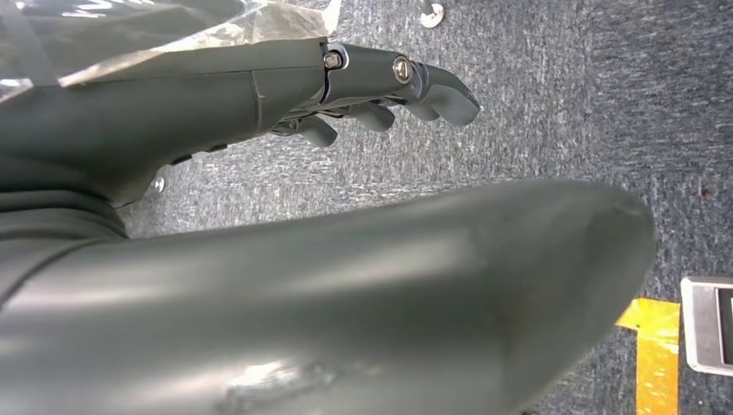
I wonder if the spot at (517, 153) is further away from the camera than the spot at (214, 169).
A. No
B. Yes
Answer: A
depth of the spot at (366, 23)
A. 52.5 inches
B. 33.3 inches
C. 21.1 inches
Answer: B
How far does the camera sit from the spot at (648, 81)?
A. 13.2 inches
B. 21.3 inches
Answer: B
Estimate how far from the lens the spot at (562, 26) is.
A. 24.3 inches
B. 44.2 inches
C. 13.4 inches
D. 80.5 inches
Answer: A
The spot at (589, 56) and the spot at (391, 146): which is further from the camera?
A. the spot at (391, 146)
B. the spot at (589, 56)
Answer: A
